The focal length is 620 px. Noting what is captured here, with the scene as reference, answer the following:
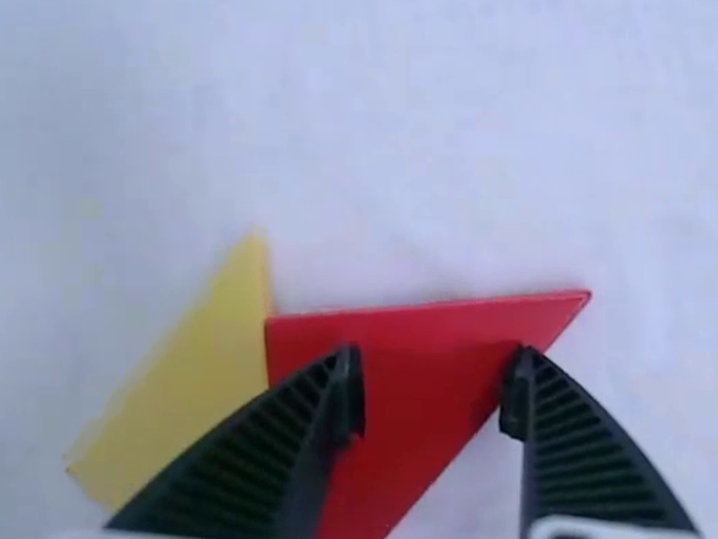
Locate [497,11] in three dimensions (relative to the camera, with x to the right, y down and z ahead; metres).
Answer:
(0.033, -0.061, 0.144)

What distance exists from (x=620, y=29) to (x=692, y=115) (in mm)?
26

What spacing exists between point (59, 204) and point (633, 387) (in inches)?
6.06

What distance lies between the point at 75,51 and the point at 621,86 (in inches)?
5.48

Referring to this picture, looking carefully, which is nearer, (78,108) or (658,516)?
(658,516)

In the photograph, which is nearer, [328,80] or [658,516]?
[658,516]

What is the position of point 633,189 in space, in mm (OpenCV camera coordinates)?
(63, -18, 141)

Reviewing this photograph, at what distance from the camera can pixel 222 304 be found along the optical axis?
0.530 feet

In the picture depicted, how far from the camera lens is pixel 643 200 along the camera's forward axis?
0.462ft

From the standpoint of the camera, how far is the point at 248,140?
0.16m

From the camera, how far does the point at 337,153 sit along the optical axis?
0.15m

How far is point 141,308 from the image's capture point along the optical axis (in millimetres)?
167

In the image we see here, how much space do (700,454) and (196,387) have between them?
12.4 cm

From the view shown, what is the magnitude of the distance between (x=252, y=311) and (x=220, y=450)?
65mm

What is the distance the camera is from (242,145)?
0.521 feet

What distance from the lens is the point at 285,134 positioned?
15.6 centimetres

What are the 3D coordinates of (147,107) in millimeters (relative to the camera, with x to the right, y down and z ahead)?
(-55, -42, 164)

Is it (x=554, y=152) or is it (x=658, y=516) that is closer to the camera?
(x=658, y=516)

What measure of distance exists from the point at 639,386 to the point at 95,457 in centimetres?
14.1

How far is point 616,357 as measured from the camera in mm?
145

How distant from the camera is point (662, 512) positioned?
0.271ft
